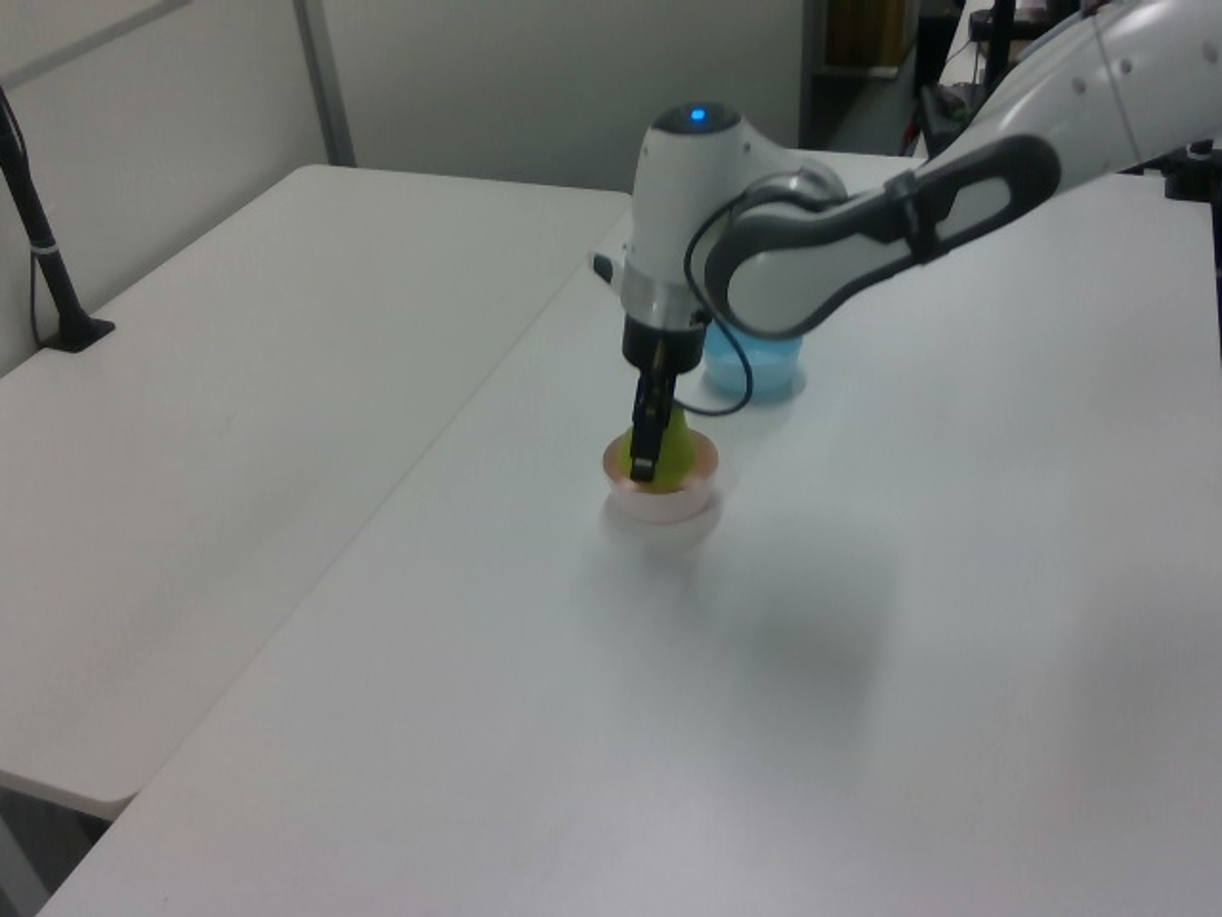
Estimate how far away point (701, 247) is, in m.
0.95
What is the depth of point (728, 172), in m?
0.91
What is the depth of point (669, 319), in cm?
98.9
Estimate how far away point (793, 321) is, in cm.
86.7
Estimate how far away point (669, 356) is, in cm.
102.1
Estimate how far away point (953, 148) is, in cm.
81.5
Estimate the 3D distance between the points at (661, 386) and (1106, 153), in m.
0.41
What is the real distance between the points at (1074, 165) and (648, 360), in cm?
38.0
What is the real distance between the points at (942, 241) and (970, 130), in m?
0.08
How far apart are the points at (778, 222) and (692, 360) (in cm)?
20.7
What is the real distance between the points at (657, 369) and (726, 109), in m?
0.23
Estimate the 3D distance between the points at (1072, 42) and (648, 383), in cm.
43.0
